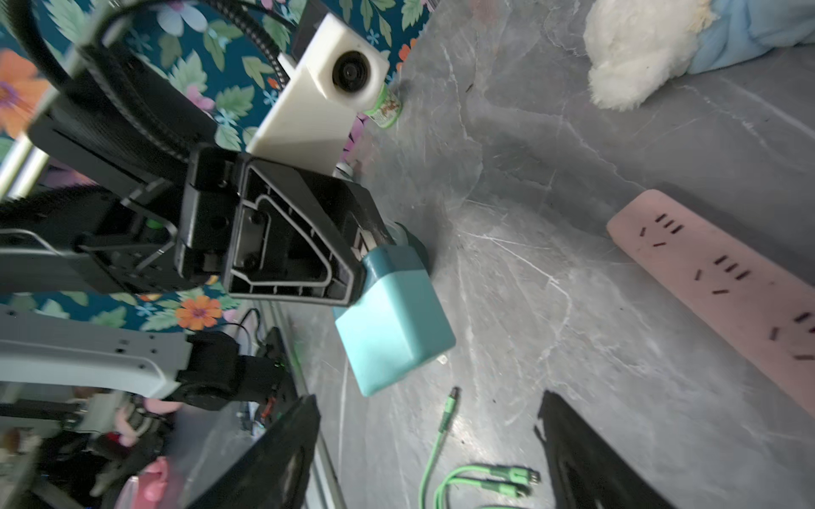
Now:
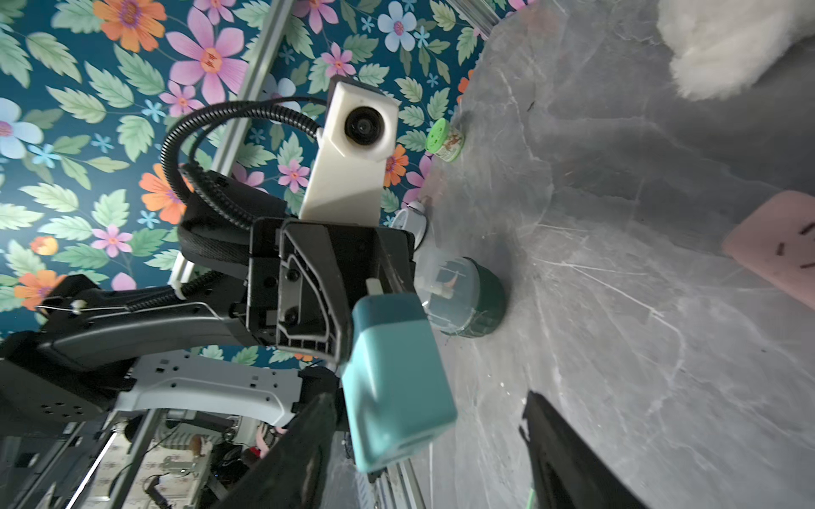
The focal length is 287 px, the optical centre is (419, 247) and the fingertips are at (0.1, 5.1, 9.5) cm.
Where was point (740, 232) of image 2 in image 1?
[618, 218]
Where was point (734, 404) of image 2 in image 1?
[598, 349]
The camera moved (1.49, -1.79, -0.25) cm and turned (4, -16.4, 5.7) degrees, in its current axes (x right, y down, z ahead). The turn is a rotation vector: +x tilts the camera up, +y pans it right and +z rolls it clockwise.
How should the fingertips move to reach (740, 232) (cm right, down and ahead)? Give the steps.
Same point in image 1: (618, 218)
Lens distortion: small
Corrected for the turn = (618, 218) rotated by (-4, 16.4, -5.7) degrees = (768, 202)
Parallax in y = 202 − 232 = -30 px
Pixels from centre = 202 − 247 = -45 px
Depth = (focal length × move down − pixels from centre × move ahead) ÷ parallax = (287 × (-1.79) − (-45) × (-0.25)) ÷ (-30) = (-513.73 − 11.25) ÷ (-30) = -524.98 ÷ (-30) = 17.5 cm
Right of the camera = (x − centre x) × depth ÷ focal length = (740 − 419) × 17.5 ÷ 287 = 19.6 cm
Down from the camera = (y − centre y) × depth ÷ focal length = (232 − 247) × 17.5 ÷ 287 = -0.9 cm
From the fingertips = (right, down, depth) − fingertips = (19.6, -0.9, 17.5) − (0.1, 5.1, 9.5) = (19.5, -6.0, 8.0) cm
Between the fingers? no
